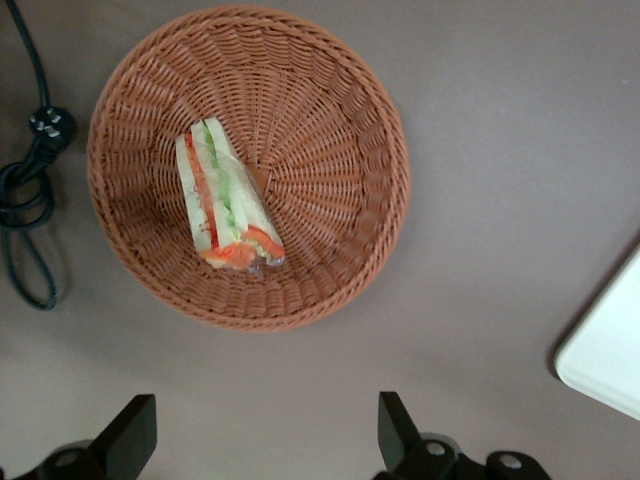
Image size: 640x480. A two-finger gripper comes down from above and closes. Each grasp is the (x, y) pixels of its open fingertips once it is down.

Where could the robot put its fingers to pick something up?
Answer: [[192, 247], [267, 199]]

